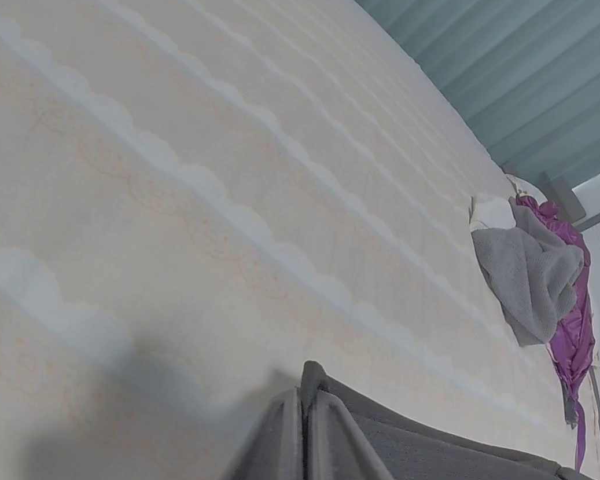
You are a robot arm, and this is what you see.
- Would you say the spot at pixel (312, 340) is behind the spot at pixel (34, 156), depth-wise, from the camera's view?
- Yep
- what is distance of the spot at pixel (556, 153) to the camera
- 1.238 meters
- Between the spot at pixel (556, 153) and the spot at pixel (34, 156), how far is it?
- 1.899 meters
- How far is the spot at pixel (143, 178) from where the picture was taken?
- 0.116 meters
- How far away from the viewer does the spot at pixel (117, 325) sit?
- 0.087 meters
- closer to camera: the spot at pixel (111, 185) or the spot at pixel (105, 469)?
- The spot at pixel (105, 469)
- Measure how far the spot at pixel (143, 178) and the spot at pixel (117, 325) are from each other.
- 0.061 meters
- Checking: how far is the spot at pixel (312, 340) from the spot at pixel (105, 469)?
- 0.096 meters
